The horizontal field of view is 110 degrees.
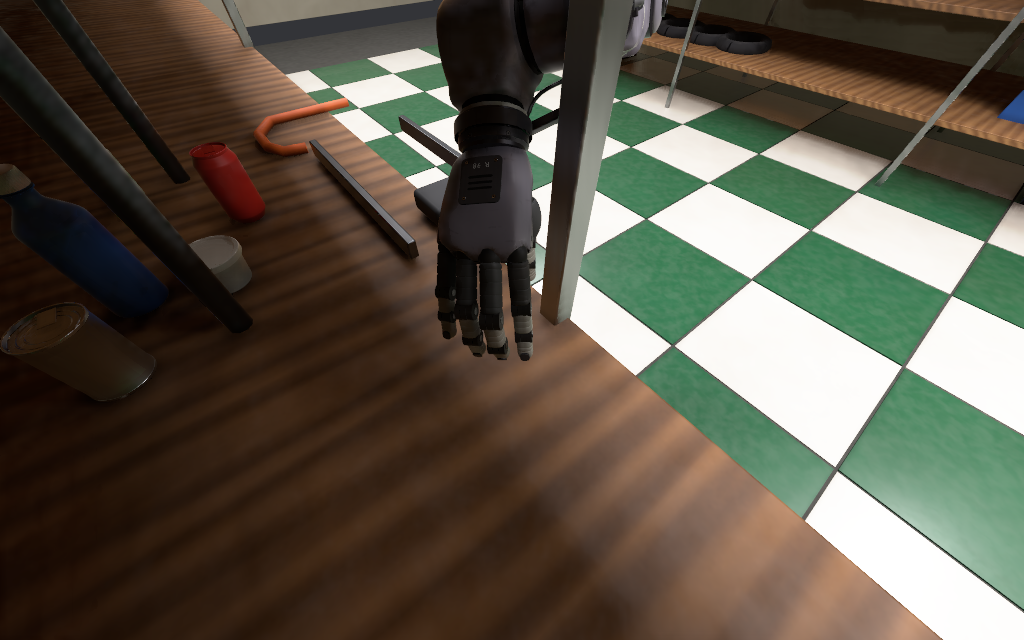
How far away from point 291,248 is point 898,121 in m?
4.23

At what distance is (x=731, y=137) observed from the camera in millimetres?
2591

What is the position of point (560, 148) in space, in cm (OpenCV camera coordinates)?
(4.0, -14.1, 29.6)

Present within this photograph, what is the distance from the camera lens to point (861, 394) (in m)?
1.28

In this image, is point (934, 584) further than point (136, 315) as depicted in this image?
Yes

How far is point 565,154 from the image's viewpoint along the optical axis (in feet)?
0.97

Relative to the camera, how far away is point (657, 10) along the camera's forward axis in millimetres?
450

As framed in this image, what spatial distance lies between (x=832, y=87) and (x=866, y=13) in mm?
1788

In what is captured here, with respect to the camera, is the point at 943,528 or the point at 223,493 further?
the point at 943,528

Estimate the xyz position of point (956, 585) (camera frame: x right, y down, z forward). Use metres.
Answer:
(1.151, 0.688, 0.934)

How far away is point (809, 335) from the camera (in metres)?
1.45

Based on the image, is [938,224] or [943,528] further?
[938,224]

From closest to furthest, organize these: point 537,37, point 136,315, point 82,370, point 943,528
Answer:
point 537,37
point 82,370
point 136,315
point 943,528

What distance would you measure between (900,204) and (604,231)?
174.6 centimetres

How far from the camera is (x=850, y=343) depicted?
56.17 inches

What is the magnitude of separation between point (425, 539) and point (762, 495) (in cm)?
30.1

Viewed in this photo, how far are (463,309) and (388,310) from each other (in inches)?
8.61

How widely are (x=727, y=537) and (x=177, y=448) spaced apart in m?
0.51

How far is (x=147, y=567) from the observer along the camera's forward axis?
29.0 centimetres

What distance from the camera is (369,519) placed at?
0.31 m

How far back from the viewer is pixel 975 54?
8.872 feet

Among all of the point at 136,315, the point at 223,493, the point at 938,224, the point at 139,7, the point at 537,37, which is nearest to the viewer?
the point at 537,37

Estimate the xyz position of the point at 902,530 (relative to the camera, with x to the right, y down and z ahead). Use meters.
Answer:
(1.097, 0.592, 1.013)
